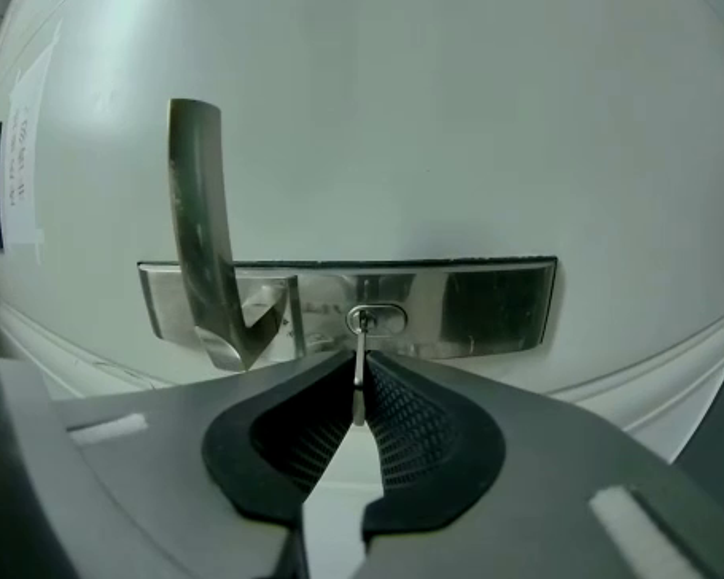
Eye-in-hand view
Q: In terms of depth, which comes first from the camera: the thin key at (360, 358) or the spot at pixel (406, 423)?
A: Between the thin key at (360, 358) and the spot at pixel (406, 423), the one that comes first in depth is the spot at pixel (406, 423).
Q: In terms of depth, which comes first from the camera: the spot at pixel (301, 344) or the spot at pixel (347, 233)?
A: Between the spot at pixel (301, 344) and the spot at pixel (347, 233), the one that comes first in depth is the spot at pixel (347, 233).
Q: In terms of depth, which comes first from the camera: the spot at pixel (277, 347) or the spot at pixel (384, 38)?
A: Between the spot at pixel (277, 347) and the spot at pixel (384, 38), the one that comes first in depth is the spot at pixel (384, 38).
